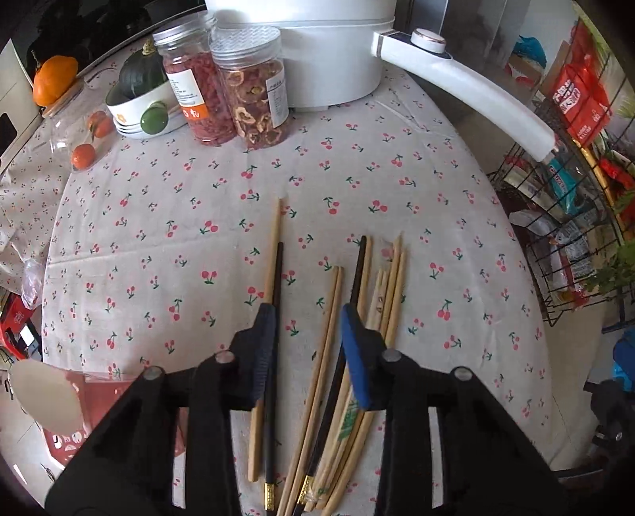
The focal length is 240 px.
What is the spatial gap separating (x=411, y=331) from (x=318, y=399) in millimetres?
86

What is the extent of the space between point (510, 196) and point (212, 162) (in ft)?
1.481

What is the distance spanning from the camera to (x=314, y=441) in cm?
13.5

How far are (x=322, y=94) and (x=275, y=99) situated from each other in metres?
0.069

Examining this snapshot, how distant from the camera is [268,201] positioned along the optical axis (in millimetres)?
210

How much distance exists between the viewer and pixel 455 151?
23.3cm

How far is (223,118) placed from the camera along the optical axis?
21.2 cm

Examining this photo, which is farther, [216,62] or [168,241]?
[168,241]

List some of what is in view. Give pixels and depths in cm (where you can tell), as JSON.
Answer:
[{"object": "pink utensil holder", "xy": [99, 409]}, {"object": "white spoon", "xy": [46, 397]}, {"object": "green squash", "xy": [141, 76], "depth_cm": 18.2}, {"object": "chopsticks", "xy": [331, 330], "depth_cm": 16.6}, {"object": "orange fruit", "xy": [54, 77]}]

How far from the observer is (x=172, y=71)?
0.484 ft

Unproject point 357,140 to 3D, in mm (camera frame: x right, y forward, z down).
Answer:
(53, 237, -116)

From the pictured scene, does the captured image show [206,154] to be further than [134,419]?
Yes

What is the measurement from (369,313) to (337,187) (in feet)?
0.372

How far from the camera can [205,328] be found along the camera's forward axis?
0.559ft

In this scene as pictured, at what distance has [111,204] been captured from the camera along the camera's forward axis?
21.4 centimetres

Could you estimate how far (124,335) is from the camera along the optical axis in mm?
165

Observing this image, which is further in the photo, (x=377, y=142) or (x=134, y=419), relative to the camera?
(x=377, y=142)

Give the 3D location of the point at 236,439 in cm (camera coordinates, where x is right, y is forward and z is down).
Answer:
(-5.2, 13.6, 14.1)
